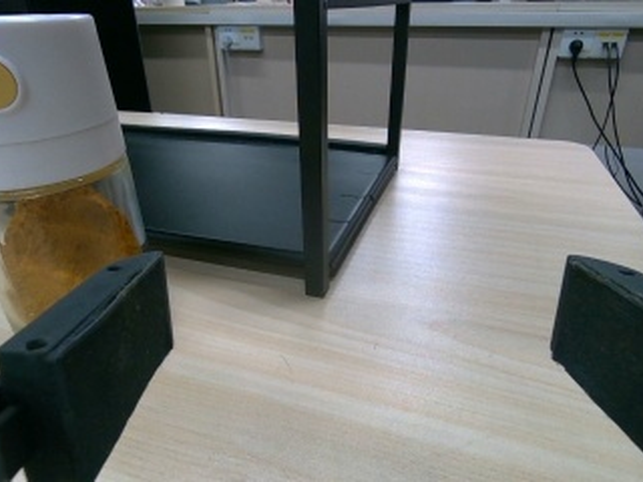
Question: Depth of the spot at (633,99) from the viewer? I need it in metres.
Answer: Looks like 1.334 metres.

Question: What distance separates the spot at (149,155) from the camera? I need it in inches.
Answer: The spot at (149,155) sits about 20.3 inches away.

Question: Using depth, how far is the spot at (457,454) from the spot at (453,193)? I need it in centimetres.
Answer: Around 28.8 centimetres, point to point.

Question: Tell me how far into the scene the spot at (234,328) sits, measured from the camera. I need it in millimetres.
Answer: The camera is 256 millimetres from the spot at (234,328).

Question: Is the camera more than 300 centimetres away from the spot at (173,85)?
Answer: No

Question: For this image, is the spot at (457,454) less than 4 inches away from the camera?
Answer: No

